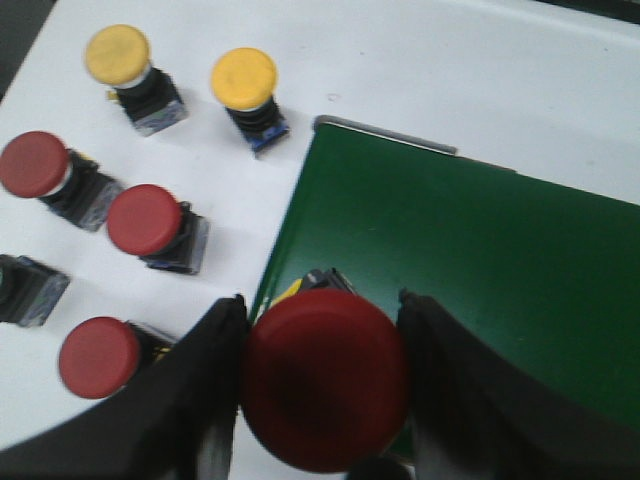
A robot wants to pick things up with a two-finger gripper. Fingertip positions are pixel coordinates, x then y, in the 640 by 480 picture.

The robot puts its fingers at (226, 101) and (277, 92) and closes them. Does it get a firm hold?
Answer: No

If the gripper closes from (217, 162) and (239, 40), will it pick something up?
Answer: Yes

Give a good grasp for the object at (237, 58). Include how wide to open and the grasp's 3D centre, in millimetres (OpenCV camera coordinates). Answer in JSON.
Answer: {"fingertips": [[206, 118], [298, 86]], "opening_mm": 60, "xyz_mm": [-42, -72, 304]}

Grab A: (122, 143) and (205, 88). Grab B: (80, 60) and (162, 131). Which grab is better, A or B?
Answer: B

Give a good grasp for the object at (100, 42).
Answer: [[95, 107], [176, 52]]

